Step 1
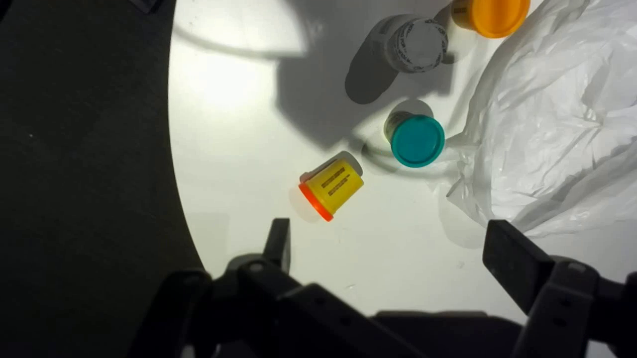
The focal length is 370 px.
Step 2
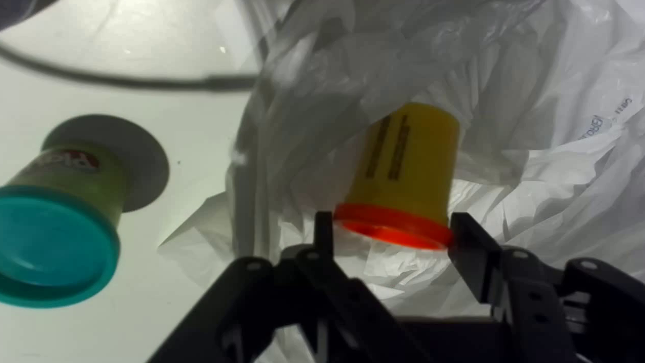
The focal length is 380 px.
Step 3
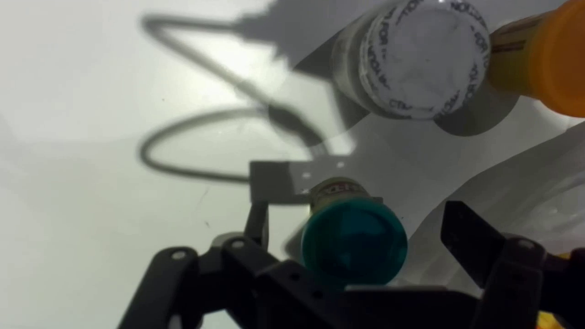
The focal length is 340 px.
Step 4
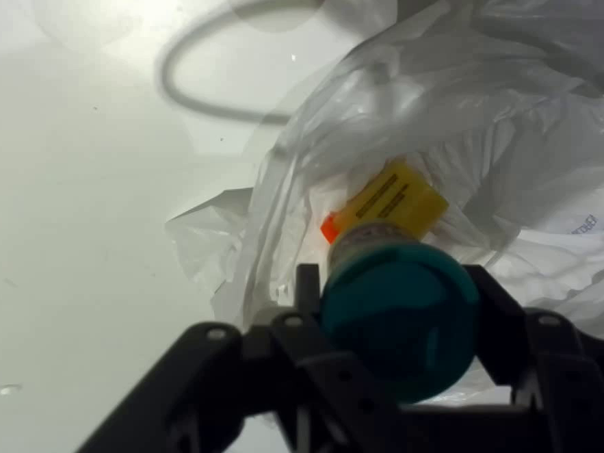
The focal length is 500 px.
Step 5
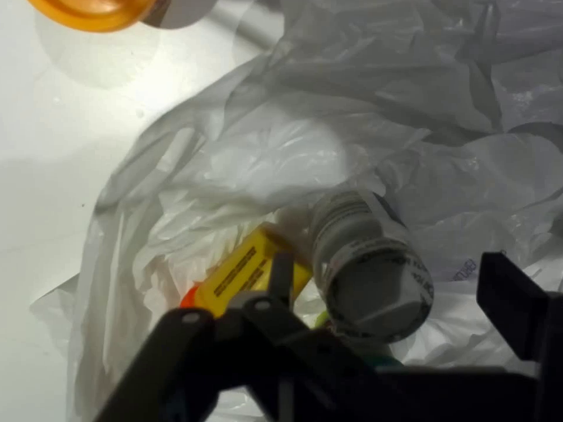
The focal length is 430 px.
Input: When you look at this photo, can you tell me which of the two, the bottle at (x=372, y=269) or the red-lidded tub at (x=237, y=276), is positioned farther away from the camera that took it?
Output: the red-lidded tub
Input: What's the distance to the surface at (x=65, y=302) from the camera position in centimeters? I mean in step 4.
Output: 31.8cm
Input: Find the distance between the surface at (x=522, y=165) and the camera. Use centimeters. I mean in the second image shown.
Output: 20.9cm
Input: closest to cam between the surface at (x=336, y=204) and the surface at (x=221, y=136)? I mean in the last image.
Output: the surface at (x=221, y=136)
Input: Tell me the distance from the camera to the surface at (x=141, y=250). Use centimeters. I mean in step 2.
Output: 20.8cm
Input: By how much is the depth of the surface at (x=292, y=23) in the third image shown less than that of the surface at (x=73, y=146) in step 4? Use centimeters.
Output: 9.0cm
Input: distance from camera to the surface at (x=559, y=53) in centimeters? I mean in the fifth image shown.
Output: 17.4cm
